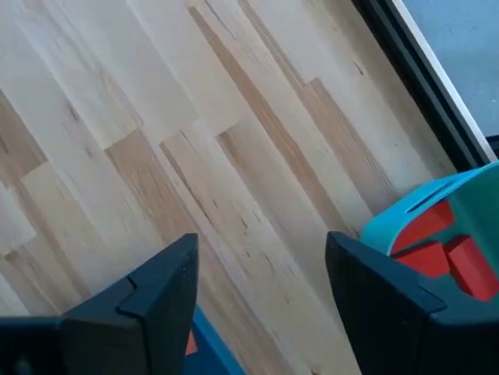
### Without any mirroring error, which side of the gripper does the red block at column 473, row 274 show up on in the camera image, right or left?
right

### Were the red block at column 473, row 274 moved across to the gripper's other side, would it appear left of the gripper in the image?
yes

